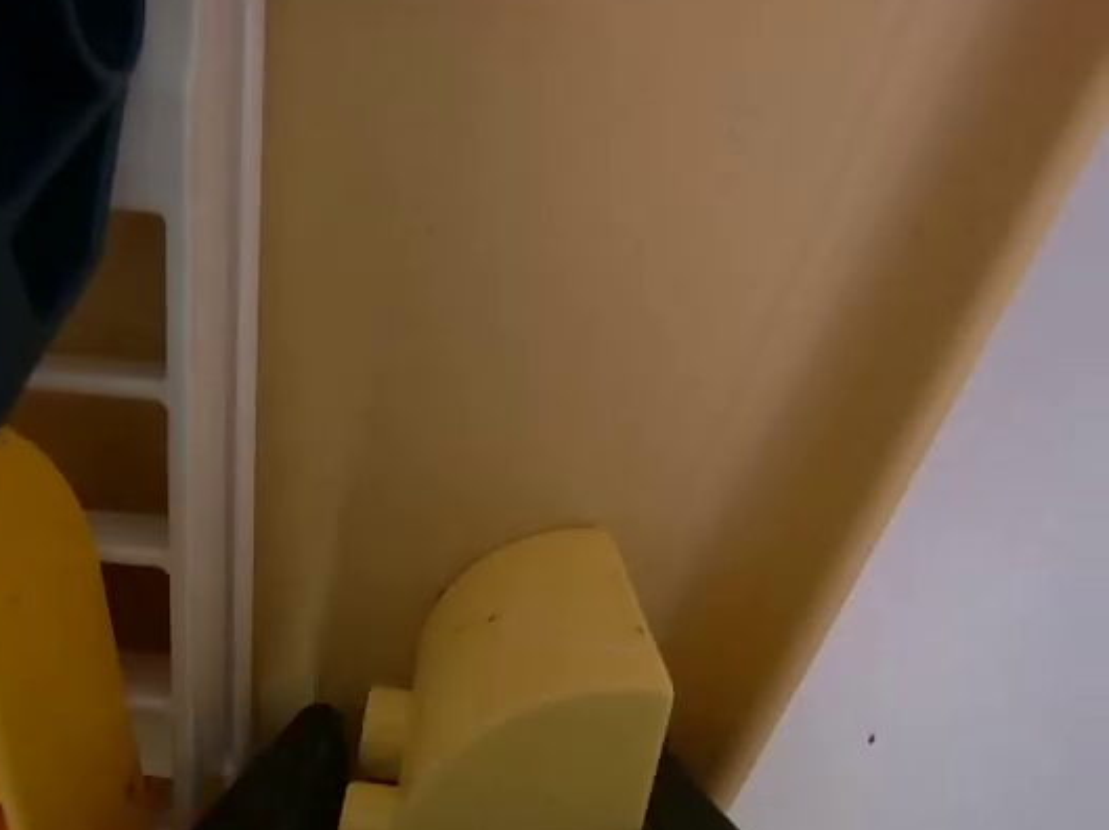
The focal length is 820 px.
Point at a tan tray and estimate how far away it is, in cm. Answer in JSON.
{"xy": [544, 189], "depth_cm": 7.9}
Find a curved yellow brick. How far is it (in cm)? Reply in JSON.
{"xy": [544, 734], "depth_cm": 6.4}
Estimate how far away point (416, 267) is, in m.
0.08
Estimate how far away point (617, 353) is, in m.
0.08
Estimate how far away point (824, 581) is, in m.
0.09
